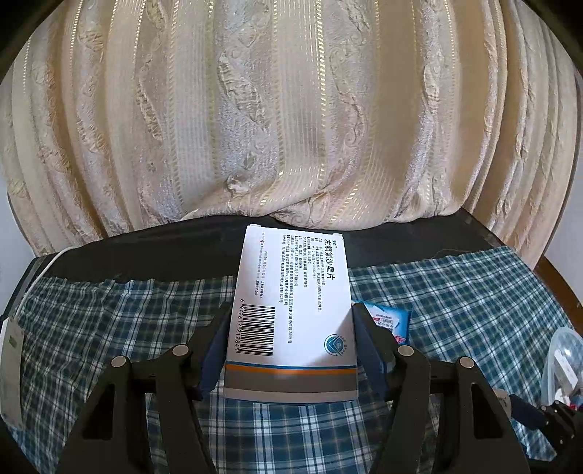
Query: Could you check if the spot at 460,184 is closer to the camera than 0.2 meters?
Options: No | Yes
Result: No
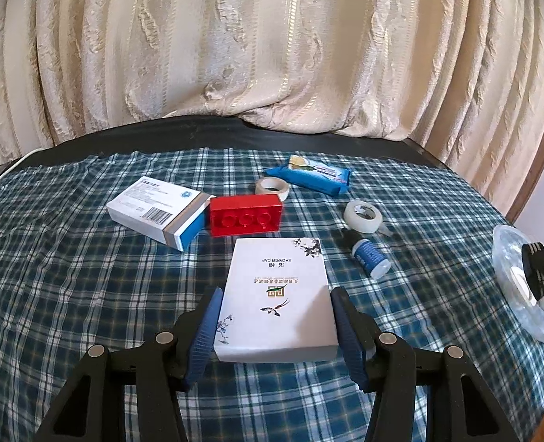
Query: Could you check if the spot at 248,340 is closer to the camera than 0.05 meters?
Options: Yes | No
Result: No
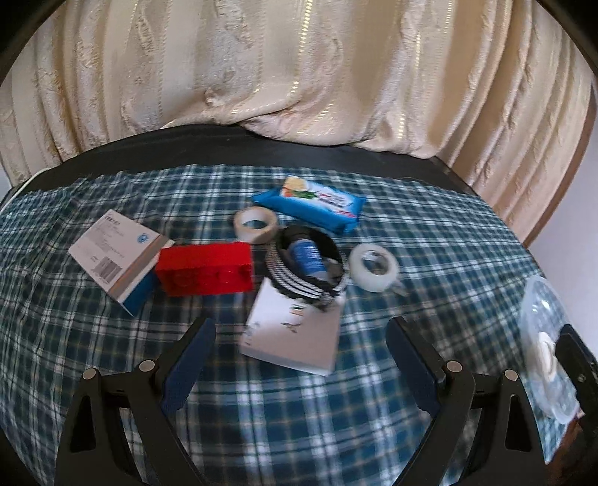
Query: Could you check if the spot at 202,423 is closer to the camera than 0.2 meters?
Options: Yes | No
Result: Yes
